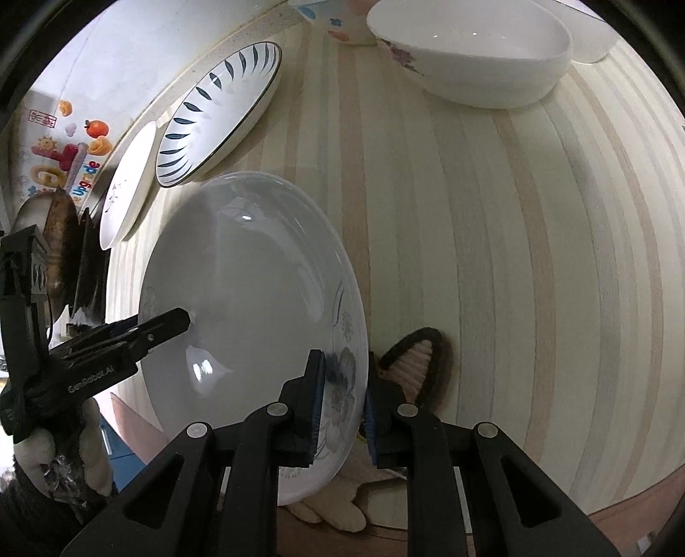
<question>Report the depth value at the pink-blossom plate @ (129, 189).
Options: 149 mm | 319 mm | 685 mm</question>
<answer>319 mm</answer>
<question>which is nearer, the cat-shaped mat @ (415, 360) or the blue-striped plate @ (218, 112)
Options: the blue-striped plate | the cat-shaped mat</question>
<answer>the cat-shaped mat</answer>
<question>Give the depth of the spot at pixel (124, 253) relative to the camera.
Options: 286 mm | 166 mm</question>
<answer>286 mm</answer>
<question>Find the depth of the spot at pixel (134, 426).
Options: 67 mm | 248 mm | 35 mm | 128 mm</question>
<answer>248 mm</answer>
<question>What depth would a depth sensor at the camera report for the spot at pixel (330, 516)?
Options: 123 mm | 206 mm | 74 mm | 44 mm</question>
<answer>123 mm</answer>
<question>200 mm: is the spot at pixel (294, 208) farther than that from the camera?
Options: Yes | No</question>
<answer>No</answer>
